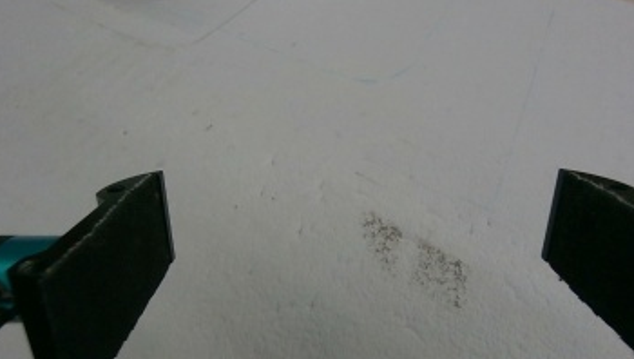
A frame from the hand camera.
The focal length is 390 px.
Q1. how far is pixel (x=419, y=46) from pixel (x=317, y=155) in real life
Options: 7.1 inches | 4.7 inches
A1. 4.7 inches

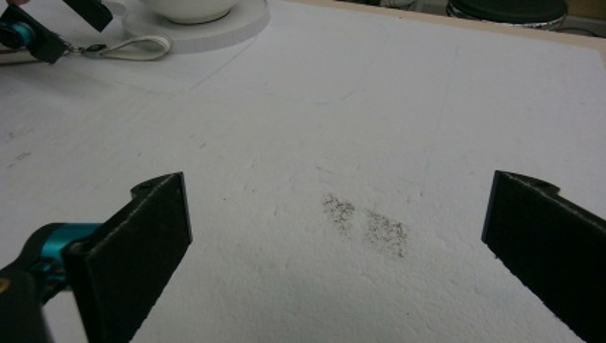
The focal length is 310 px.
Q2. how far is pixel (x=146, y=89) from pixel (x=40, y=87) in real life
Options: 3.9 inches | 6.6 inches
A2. 3.9 inches

